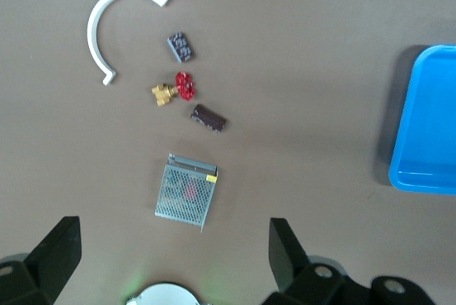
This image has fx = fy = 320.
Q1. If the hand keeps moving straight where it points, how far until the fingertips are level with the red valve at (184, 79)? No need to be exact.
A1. 0.40 metres

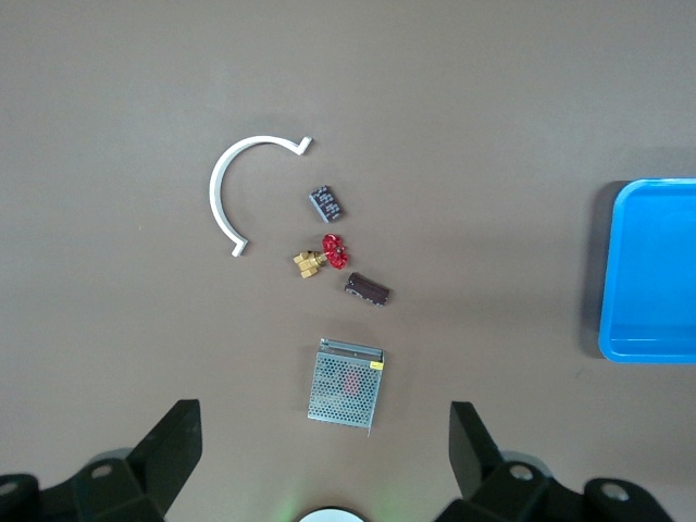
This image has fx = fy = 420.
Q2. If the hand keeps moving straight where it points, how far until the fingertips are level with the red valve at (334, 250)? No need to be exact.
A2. 0.43 metres

